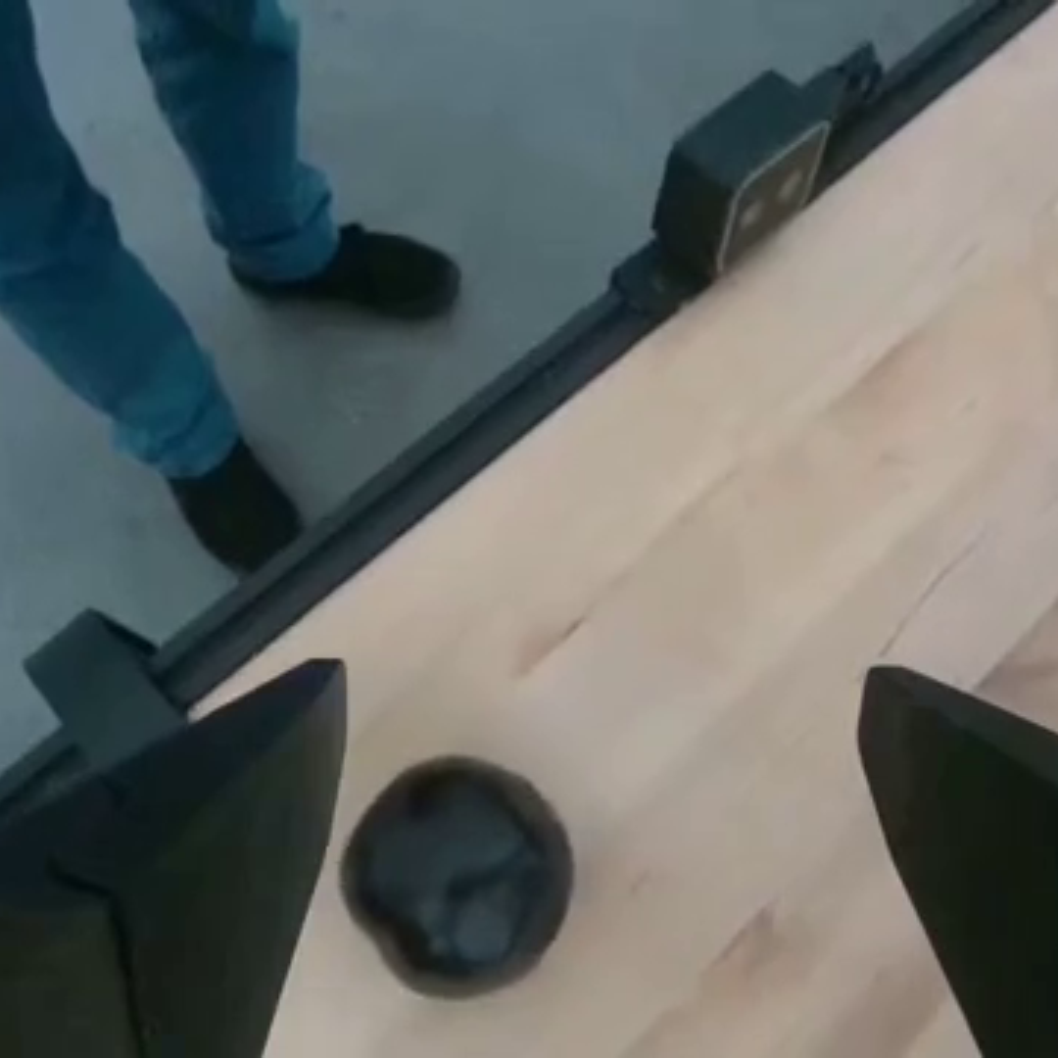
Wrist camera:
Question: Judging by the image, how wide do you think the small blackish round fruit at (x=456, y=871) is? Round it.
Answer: 5 centimeters

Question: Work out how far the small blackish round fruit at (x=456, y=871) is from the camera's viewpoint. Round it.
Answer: 22 centimeters

